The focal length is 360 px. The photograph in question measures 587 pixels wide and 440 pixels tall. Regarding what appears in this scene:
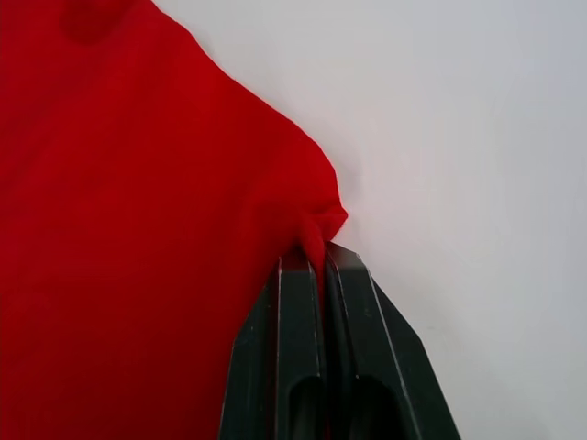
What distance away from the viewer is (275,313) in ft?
0.213

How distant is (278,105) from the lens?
0.409 ft

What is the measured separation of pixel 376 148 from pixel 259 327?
0.070 metres

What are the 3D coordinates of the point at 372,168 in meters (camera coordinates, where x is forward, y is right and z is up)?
(0.110, 0.024, 0.015)

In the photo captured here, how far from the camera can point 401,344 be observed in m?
0.061

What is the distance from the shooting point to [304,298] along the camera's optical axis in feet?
0.219

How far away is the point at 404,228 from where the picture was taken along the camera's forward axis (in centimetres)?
10.4

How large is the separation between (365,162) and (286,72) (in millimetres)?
46

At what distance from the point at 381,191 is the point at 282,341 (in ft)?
0.206

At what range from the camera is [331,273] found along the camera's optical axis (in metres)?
0.073

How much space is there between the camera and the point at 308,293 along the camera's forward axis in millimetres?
68

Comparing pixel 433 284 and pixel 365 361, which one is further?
pixel 433 284

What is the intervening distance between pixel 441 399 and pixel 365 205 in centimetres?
6.1

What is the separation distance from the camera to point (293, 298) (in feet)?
0.219

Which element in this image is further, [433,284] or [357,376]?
[433,284]

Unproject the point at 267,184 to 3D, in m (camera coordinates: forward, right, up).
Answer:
(0.099, -0.007, 0.009)

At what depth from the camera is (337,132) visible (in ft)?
0.381

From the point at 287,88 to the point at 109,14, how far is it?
0.271 ft

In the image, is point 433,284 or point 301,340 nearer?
point 301,340

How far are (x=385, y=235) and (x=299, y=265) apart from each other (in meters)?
0.038

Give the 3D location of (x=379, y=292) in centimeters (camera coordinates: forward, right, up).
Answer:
(6.8, 1.6, -1.4)
